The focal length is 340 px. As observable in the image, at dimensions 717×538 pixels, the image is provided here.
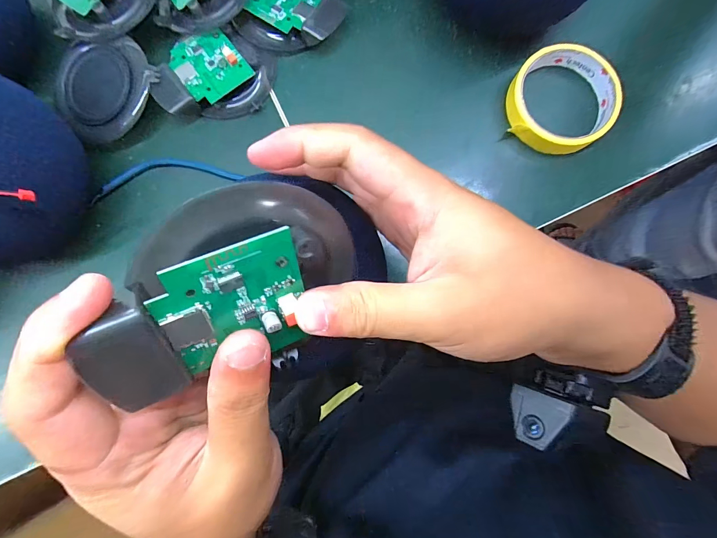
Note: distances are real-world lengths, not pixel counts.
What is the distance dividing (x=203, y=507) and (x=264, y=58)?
32.0 centimetres

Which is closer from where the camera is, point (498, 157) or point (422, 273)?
point (422, 273)

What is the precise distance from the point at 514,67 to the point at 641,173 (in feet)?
0.463

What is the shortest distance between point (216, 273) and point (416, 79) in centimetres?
26.3

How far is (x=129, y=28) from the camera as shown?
27.2 cm

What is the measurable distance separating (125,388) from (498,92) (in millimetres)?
334

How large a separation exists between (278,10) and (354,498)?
40.3 cm

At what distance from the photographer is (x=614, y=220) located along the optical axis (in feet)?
1.936

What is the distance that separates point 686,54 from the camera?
335mm

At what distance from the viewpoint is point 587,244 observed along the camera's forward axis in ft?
2.209

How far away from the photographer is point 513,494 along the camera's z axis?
222mm

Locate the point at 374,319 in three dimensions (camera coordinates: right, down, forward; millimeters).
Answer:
(7, 21, 141)

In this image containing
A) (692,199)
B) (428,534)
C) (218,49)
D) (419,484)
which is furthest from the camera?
(692,199)

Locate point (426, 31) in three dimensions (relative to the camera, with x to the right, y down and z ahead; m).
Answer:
(0.060, -0.210, 0.298)

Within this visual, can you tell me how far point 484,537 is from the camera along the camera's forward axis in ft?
0.691

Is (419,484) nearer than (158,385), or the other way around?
(158,385)

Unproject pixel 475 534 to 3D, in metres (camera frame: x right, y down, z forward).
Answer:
(0.074, 0.168, 0.213)

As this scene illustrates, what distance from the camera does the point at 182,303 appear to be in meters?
0.120

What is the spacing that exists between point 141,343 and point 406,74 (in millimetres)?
290

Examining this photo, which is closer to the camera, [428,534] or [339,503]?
[428,534]

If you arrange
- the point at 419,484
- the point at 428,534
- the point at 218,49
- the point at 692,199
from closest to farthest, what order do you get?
1. the point at 428,534
2. the point at 419,484
3. the point at 218,49
4. the point at 692,199

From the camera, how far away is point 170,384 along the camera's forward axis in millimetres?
130

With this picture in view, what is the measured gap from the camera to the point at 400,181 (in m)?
0.140
